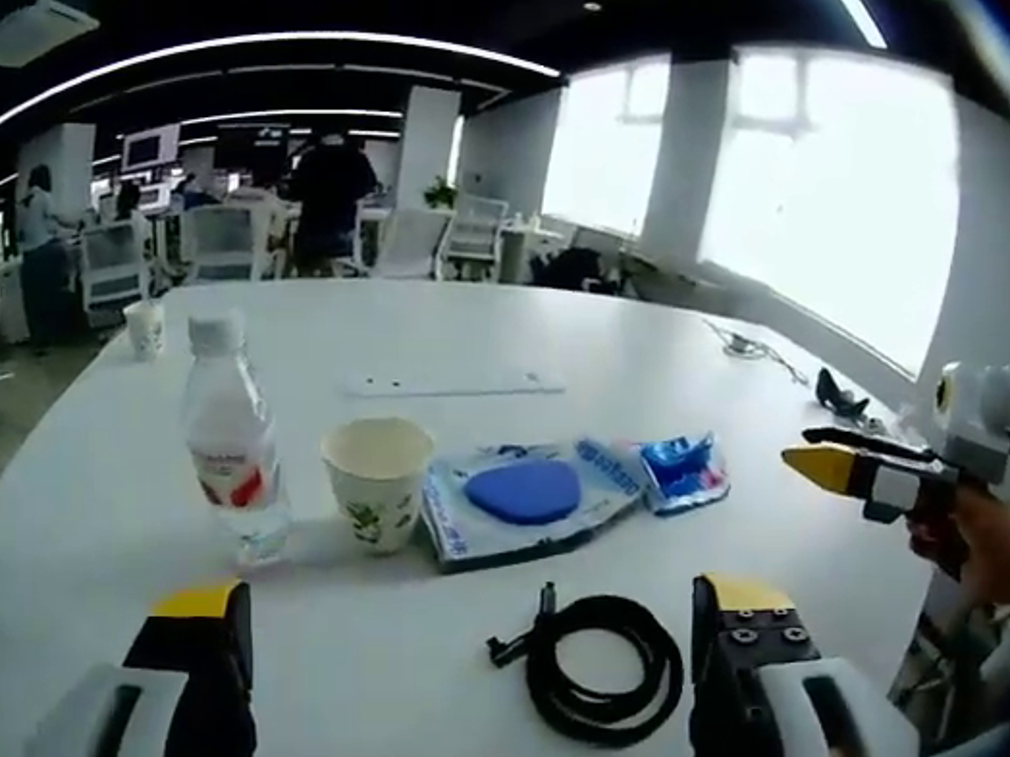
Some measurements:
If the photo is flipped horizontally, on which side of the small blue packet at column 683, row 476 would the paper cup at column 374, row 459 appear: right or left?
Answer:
Right.
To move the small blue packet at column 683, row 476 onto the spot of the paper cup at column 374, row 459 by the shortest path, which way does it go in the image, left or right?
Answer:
Left.
